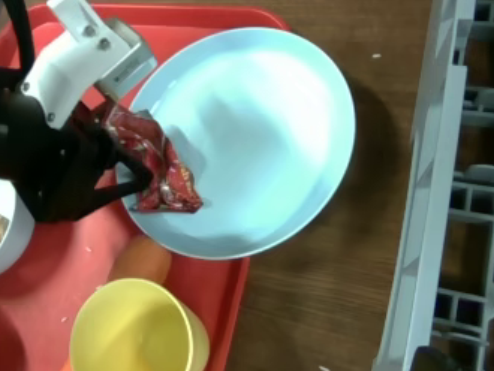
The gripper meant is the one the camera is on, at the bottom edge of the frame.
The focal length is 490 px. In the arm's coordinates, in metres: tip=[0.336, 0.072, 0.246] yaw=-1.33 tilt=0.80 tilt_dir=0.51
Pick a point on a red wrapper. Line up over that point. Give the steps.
Red wrapper: at (165, 175)
Where the gripper would land: (287, 363)
Offset right in the image ~ -0.079 m
Offset up in the image ~ 0.132 m
Image right, in the arm's axes = (cos(yaw), sin(yaw)) = (cos(-1.33), sin(-1.33)) = (0.238, -0.971)
Image up, in the arm's axes = (-sin(yaw), cos(yaw)) = (0.971, 0.238)
Move = offset right * image right + offset up * image up = -0.079 * (0.238, -0.971) + 0.132 * (0.971, 0.238) = (0.109, 0.108) m
New position = tip + move = (0.336, 0.072) + (0.109, 0.108) = (0.445, 0.180) m
Distance to move = sqrt(0.109**2 + 0.108**2) = 0.153 m
Already lined up (within 0.02 m)? 0.153 >= 0.02, so no
